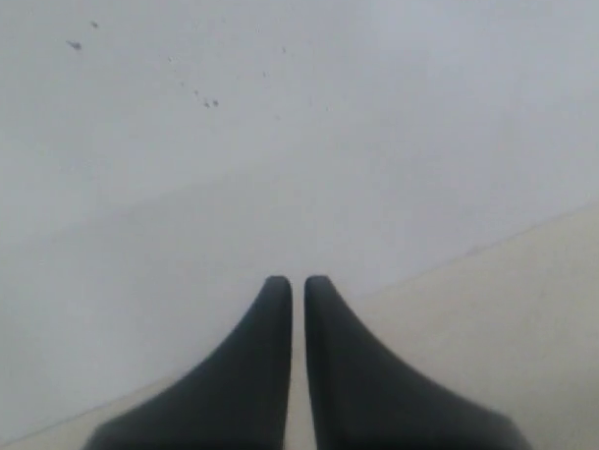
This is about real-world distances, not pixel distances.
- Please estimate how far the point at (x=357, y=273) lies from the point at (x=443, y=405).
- ~610 millimetres
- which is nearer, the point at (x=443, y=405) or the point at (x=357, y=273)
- The point at (x=443, y=405)
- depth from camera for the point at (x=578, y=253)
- ~677 millimetres
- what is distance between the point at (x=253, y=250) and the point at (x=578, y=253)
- ~449 millimetres
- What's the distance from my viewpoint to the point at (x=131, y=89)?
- ~480 millimetres
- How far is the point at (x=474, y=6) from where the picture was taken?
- ~556 millimetres
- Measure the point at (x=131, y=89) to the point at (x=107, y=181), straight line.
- ~100 millimetres
